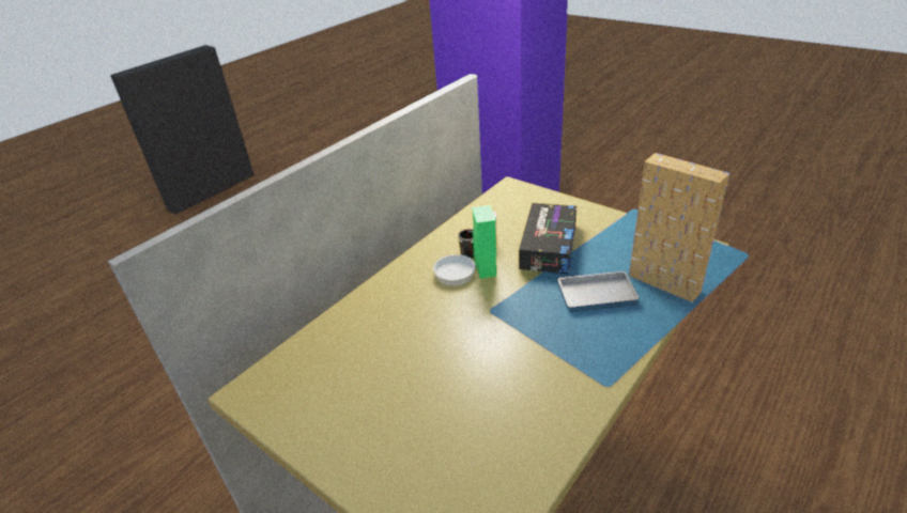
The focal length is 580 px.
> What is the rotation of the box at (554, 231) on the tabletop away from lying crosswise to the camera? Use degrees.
around 76°
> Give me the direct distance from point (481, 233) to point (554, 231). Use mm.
around 184 millimeters
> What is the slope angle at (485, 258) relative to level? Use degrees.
around 89°
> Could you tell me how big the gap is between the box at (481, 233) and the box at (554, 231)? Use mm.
around 47 millimeters
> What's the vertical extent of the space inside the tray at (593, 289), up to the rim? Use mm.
around 14 millimeters
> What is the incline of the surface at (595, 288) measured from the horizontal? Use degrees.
around 0°
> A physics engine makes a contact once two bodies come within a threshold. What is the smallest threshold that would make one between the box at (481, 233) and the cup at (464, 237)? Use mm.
around 15 millimeters
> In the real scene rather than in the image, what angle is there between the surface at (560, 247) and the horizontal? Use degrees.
around 1°
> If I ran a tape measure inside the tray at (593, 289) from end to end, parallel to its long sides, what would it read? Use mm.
around 131 millimeters
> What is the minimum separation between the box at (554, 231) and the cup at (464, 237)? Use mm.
around 92 millimeters
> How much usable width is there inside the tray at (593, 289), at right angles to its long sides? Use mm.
around 83 millimeters
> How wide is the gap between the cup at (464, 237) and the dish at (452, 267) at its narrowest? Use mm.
around 14 millimeters
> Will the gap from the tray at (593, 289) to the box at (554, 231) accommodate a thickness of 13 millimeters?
yes
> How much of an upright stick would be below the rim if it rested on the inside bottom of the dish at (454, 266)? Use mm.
around 16 millimeters
